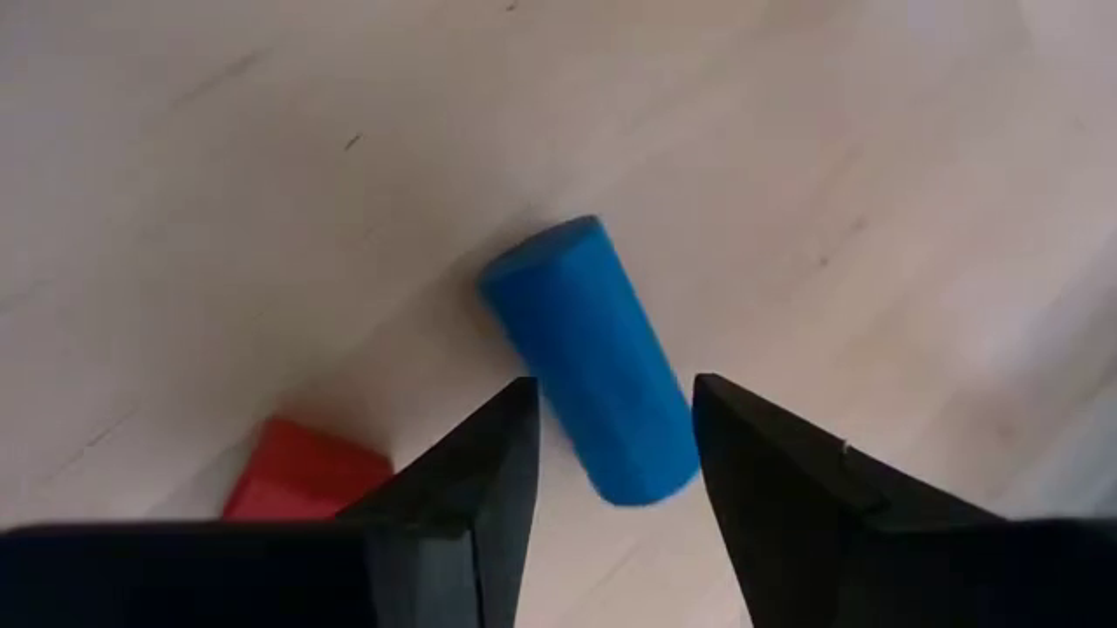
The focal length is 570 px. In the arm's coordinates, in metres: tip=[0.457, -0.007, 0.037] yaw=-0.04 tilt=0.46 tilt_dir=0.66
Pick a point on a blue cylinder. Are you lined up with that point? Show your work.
Blue cylinder: at (594, 356)
Spot straight below the gripper: (583, 395)
Gap right in the image ~ 0.002 m
Gap up in the image ~ 0.009 m
Image right, in the arm's axes = (cos(yaw), sin(yaw)) = (cos(-0.04), sin(-0.04)) = (0.999, -0.040)
Image up, in the arm's axes = (-sin(yaw), cos(yaw)) = (0.040, 0.999)
Move = gap right * image right + gap up * image up = 0.002 * (0.999, -0.040) + 0.009 * (0.040, 0.999) = (0.002, 0.009) m
Goal = tip + move = (0.457, -0.007) + (0.002, 0.009) = (0.459, 0.002) m
Length of the move = sqrt(0.002**2 + 0.009**2) = 0.009 m
Lined up (within 0.02 m)? 0.009 < 0.02, so yes
